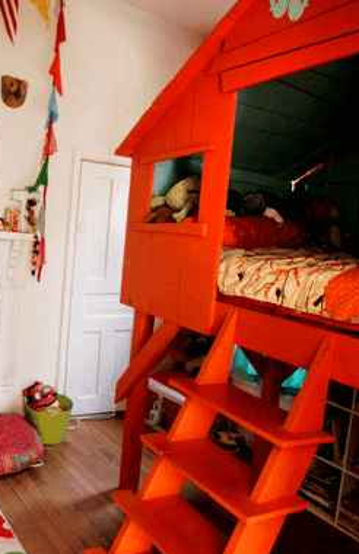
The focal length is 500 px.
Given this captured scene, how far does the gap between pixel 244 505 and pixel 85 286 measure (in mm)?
2542

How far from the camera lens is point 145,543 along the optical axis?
196 centimetres

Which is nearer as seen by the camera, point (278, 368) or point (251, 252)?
point (251, 252)

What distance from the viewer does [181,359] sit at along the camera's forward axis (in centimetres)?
401

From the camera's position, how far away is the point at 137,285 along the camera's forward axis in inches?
108

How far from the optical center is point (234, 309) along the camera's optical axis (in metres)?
2.09

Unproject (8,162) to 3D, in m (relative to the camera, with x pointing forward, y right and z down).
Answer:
(3.42, -1.17, -0.78)

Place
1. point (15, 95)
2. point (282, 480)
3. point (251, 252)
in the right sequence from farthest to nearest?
point (15, 95) → point (251, 252) → point (282, 480)

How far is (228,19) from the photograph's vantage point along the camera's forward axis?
2.11 meters

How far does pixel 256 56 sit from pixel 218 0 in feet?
6.37

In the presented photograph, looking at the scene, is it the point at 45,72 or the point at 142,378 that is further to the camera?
the point at 45,72

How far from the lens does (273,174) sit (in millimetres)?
3392

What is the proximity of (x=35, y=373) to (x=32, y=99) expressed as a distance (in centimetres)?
196

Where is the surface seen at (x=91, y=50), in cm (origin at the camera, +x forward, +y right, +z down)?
(368, -64, -162)

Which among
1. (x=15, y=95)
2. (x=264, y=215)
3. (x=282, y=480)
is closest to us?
(x=282, y=480)

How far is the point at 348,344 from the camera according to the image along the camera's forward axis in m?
1.67

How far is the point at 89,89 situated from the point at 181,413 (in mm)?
2662

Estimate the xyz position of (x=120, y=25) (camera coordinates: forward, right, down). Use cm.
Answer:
(380, -44, -185)

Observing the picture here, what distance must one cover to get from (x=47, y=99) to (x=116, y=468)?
2557 mm

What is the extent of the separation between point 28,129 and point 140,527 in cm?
273

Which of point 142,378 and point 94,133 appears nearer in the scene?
point 142,378

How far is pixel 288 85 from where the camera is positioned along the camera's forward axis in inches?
104

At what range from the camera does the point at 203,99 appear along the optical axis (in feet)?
7.53
